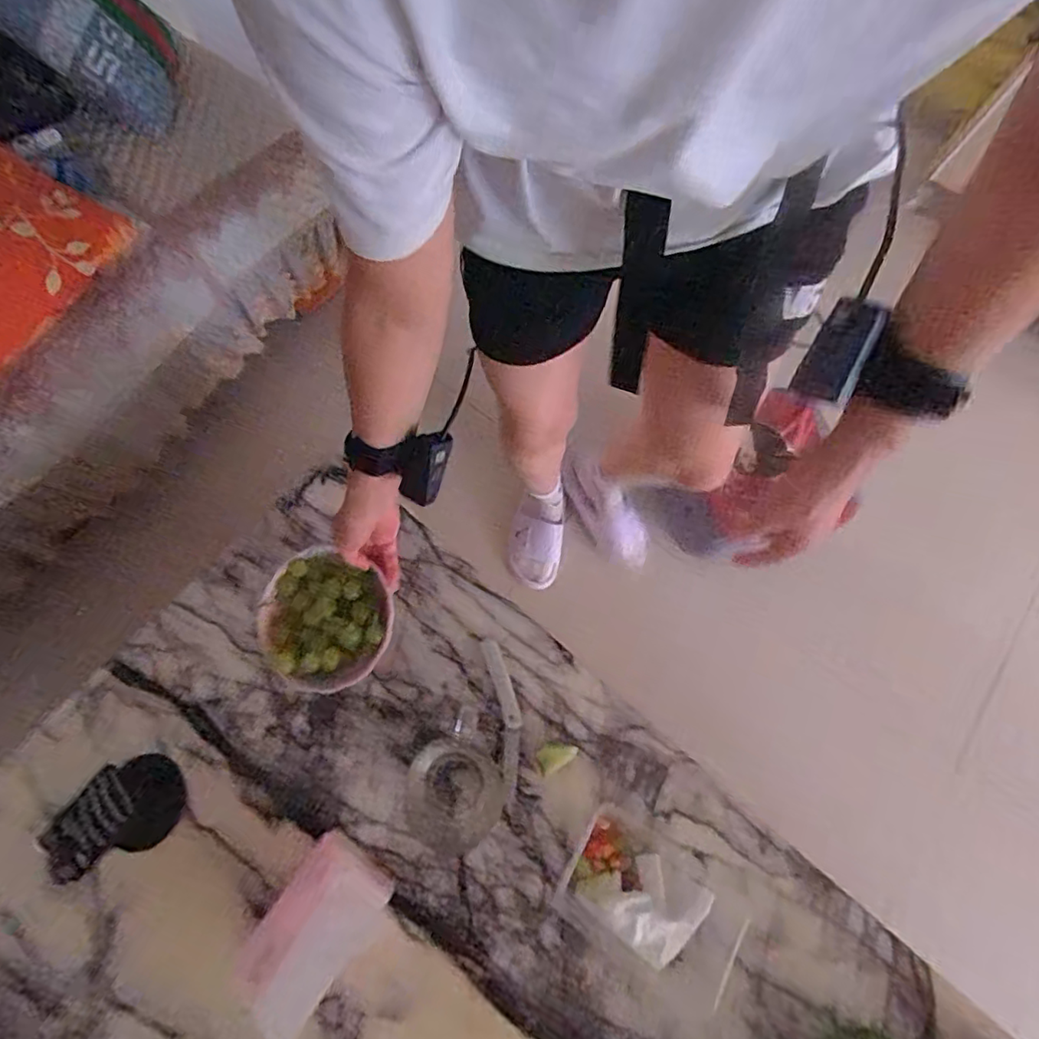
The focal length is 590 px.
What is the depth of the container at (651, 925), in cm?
60.2
